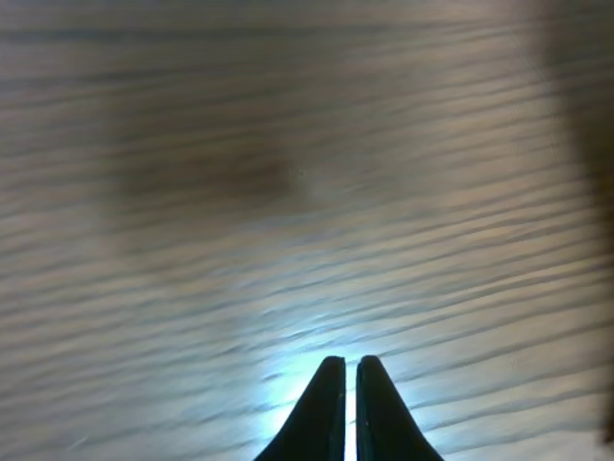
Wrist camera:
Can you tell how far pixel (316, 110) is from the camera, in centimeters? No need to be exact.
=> 15 cm.
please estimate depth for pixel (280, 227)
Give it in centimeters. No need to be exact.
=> 15 cm.
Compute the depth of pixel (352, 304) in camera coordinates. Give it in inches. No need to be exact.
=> 6 in.
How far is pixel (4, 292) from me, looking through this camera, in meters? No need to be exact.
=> 0.14 m.
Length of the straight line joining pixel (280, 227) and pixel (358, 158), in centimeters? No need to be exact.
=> 4 cm.
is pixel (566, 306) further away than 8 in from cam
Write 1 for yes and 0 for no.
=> 0
